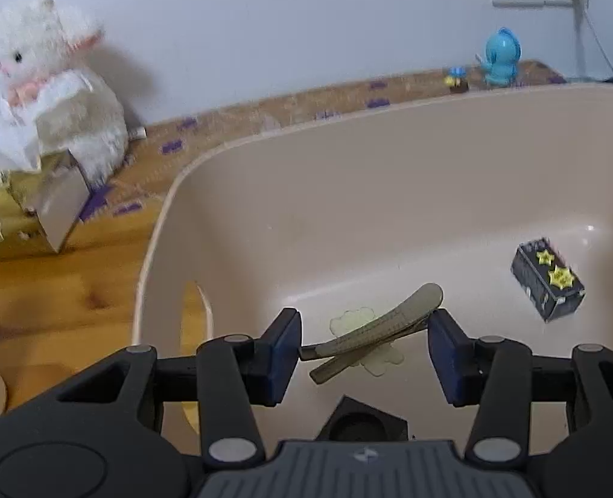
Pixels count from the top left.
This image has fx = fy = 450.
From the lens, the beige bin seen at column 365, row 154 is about 25.0 cm away.
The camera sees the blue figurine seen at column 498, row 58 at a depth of 47.9 cm.
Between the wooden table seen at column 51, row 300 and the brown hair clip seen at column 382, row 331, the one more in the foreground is the brown hair clip.
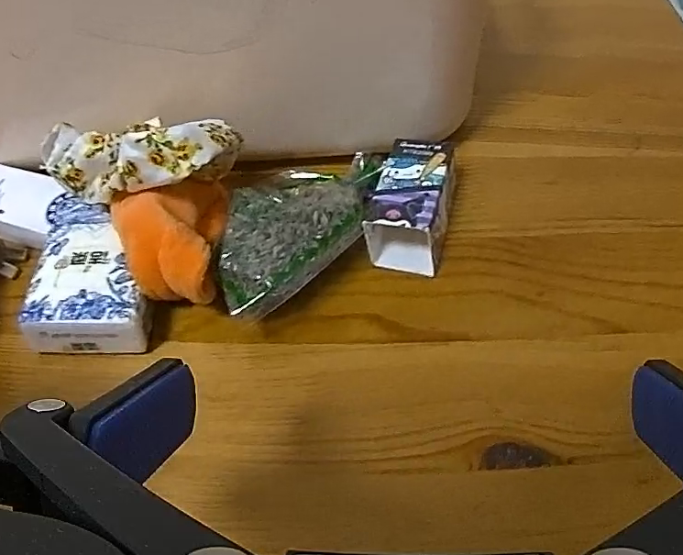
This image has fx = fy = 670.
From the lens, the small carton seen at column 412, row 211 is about 24.0 cm away.
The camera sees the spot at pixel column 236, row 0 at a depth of 22.3 cm.
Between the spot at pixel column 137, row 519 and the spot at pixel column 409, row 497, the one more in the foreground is the spot at pixel column 137, row 519.
